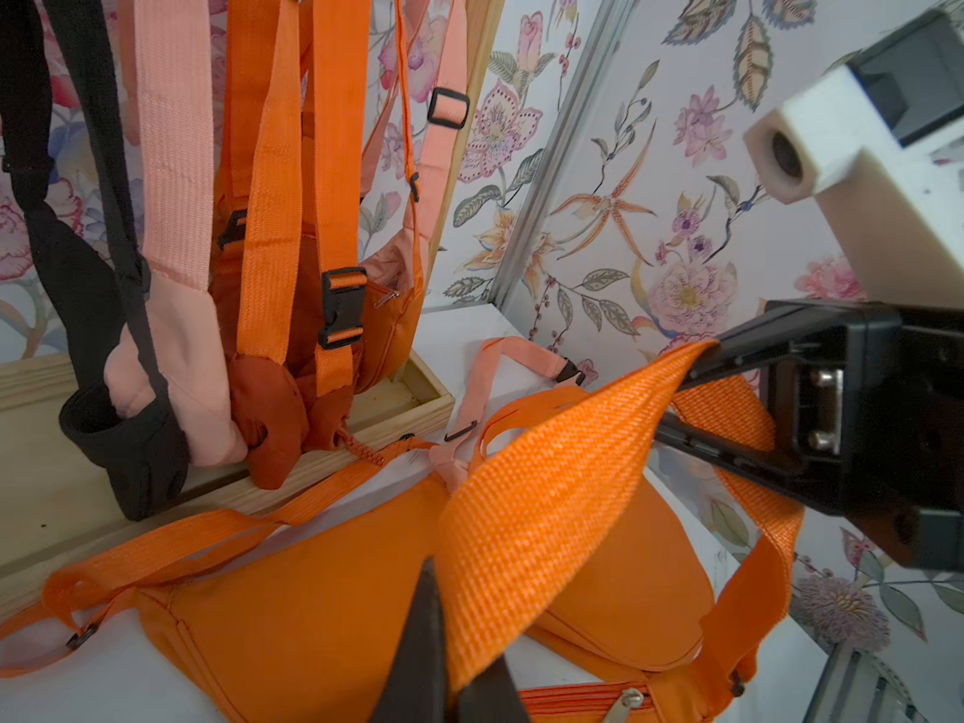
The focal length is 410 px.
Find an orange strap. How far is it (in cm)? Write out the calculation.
Pixel: (270, 262)
Opposite edges: (252, 179), (300, 183)
Size in the image = √((300 − 252)² + (183 − 179)²) = 48 px
True size ≈ 3.1 cm
Distance = focal length × true size ÷ size in the image = 410 × 3.1 ÷ 48 = 26.5 cm
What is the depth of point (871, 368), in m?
0.120
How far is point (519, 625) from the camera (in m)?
0.069
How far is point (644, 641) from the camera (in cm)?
42.6
